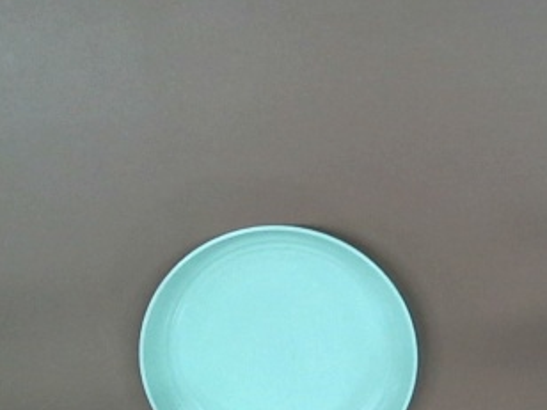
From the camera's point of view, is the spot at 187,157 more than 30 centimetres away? Yes.
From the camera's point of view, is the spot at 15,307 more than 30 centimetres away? Yes.
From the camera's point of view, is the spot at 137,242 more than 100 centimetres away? No.
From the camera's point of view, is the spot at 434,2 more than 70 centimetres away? No.
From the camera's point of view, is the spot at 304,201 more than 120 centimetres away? No.
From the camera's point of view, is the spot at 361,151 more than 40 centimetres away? Yes.
